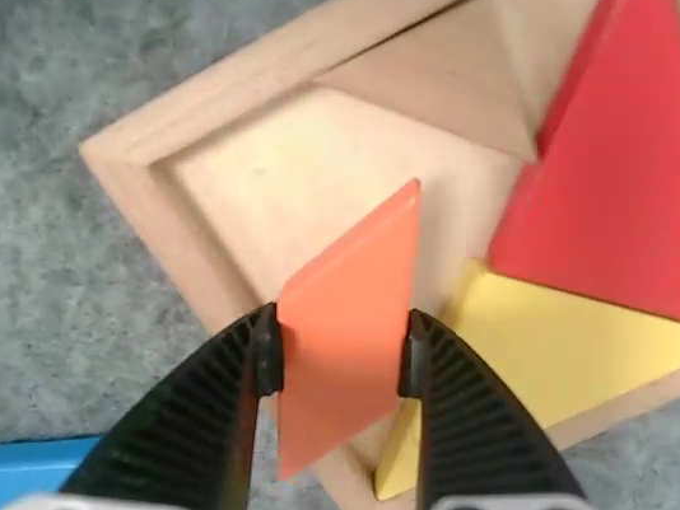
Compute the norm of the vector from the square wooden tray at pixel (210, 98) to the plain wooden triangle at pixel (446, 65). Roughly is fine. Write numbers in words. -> forty-six millimetres
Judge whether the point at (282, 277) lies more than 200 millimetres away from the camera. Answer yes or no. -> no
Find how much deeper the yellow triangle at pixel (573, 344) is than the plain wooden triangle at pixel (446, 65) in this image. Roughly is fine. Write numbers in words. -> twenty-five millimetres
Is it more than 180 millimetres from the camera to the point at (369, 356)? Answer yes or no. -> no
